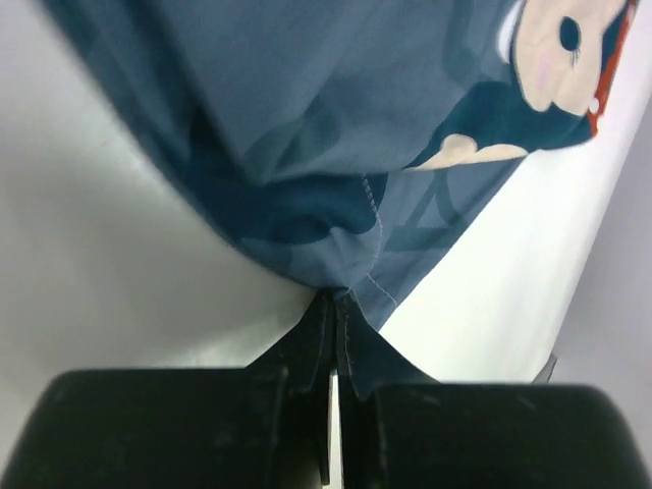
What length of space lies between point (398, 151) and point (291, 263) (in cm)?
5.2

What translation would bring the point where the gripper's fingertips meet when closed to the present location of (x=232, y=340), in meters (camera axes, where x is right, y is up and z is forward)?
(-0.031, -0.010, -0.027)

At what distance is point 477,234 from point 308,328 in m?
0.156

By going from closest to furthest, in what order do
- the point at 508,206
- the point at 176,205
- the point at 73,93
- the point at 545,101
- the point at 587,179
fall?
1. the point at 73,93
2. the point at 176,205
3. the point at 545,101
4. the point at 508,206
5. the point at 587,179

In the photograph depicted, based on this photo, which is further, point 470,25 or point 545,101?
point 545,101

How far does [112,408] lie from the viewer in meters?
0.032

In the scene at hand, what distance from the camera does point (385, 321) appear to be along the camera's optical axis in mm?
186

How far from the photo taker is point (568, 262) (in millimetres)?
465

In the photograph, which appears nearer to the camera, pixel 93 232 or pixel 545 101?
pixel 93 232

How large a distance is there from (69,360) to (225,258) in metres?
0.042

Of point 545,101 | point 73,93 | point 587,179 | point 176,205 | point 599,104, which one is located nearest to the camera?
point 73,93

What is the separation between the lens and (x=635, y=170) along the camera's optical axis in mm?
480

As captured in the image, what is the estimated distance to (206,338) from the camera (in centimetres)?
11.4

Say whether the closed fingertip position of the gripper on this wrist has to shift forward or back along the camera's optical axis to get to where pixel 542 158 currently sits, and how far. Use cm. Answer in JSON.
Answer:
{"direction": "forward", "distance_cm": 10.9}

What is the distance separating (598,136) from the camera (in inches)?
13.42

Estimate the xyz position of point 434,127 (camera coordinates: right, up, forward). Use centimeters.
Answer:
(3.8, 4.3, 14.5)

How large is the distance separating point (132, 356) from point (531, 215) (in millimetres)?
276

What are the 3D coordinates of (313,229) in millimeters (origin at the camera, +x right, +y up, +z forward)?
(-6, 5, 124)

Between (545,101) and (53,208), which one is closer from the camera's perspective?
(53,208)

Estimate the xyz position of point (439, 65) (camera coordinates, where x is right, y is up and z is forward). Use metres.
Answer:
(0.037, 0.062, 0.136)

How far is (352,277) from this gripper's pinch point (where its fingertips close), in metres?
0.010

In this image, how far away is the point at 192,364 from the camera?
0.372 feet

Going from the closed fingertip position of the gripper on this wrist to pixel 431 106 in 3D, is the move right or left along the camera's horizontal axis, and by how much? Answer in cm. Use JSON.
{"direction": "right", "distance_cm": 3.5}

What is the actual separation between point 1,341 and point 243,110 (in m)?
0.069

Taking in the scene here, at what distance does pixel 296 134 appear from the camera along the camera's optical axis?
10.8cm

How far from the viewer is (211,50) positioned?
83 millimetres
